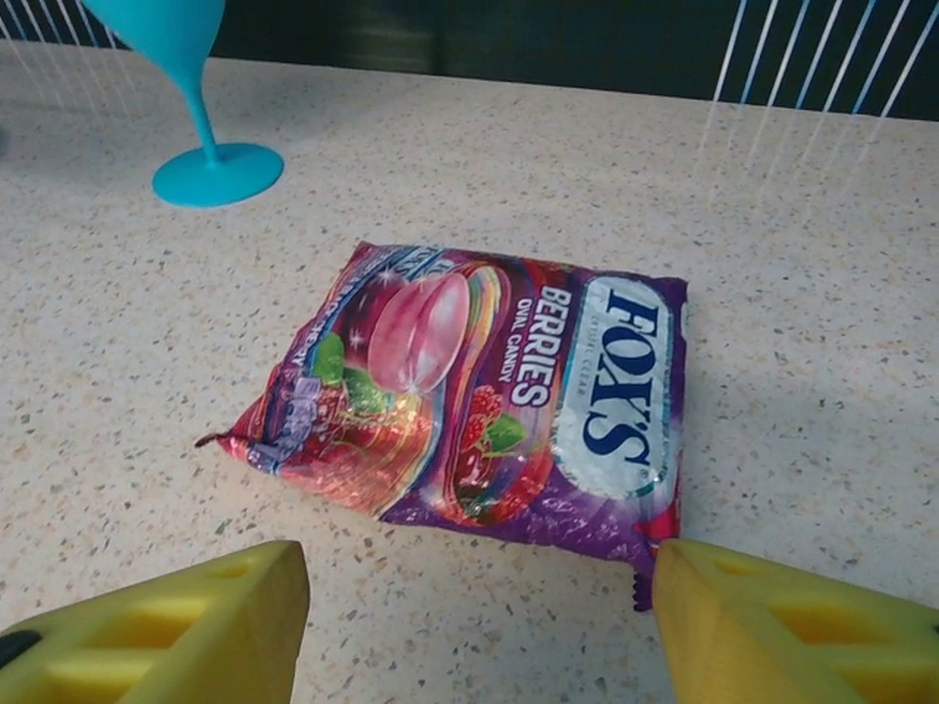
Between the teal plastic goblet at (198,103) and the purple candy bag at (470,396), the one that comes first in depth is the purple candy bag.
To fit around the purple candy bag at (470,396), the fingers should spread 5.4in.
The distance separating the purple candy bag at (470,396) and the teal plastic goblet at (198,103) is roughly 9.7in.
